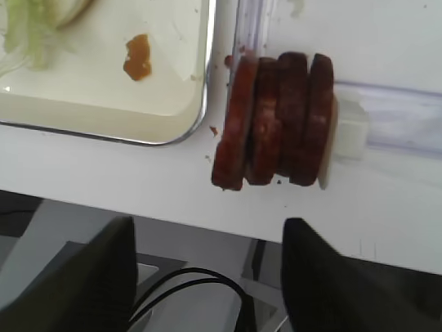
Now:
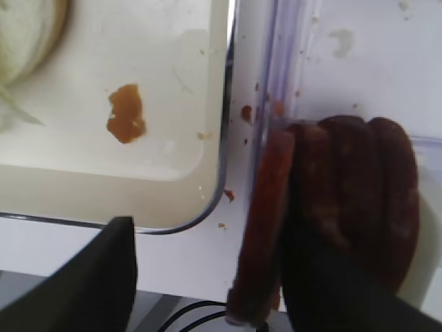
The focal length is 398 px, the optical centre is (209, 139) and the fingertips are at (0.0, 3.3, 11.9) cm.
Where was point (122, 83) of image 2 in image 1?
[137, 33]
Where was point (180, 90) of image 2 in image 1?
[178, 40]
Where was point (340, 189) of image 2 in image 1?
[278, 88]
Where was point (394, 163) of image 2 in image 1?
[317, 74]
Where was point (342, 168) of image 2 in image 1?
[280, 75]
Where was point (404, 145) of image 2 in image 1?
[328, 65]
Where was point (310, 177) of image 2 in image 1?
[260, 80]
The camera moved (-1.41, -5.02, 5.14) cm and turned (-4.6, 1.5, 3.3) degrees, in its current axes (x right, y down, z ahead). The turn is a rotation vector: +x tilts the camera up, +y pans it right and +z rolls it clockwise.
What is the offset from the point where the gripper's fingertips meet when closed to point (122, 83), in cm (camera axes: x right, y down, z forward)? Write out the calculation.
Same point in image 1: (137, 33)
Lens distortion: small
With the camera's turn undone = (137, 33) rotated by (4.6, -1.5, -3.3) degrees = (117, 2)
Parallax in y = 2 − 83 = -81 px
Pixels from centre = 2 − 139 = -137 px
Depth = (focal length × move down − pixels from centre × move ahead) ÷ parallax = (398 × (-5.02) − (-137) × 5.14) ÷ (-81) = (-1997.96 − (-704.18)) ÷ (-81) = -1293.78 ÷ (-81) = 16.0 cm
Right of the camera = (x − centre x) × depth ÷ focal length = (122 − 209) × 16.0 ÷ 398 = -3.5 cm
Down from the camera = (y − centre y) × depth ÷ focal length = (83 − 139) × 16.0 ÷ 398 = -2.3 cm
From the fingertips = (right, down, depth) − fingertips = (-3.5, -2.3, 16.0) − (0.0, 3.3, 11.9) = (-3.5, -5.6, 4.1) cm
Would closing now pinch that exact spot? no
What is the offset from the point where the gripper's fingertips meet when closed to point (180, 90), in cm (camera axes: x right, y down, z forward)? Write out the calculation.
Same point in image 1: (178, 40)
Lens distortion: small
With the camera's turn undone = (178, 40) rotated by (4.6, -1.5, -3.3) degrees = (160, 7)
Parallax in y = 7 − 90 = -83 px
Pixels from centre = 7 − 139 = -132 px
Depth = (focal length × move down − pixels from centre × move ahead) ÷ parallax = (398 × (-5.02) − (-132) × 5.14) ÷ (-83) = (-1997.96 − (-678.48)) ÷ (-83) = -1319.48 ÷ (-83) = 15.9 cm
Right of the camera = (x − centre x) × depth ÷ focal length = (180 − 209) × 15.9 ÷ 398 = -1.2 cm
Down from the camera = (y − centre y) × depth ÷ focal length = (90 − 139) × 15.9 ÷ 398 = -2.0 cm
From the fingertips = (right, down, depth) − fingertips = (-1.2, -2.0, 15.9) − (0.0, 3.3, 11.9) = (-1.2, -5.3, 4.0) cm
Would closing now pinch that exact spot? no
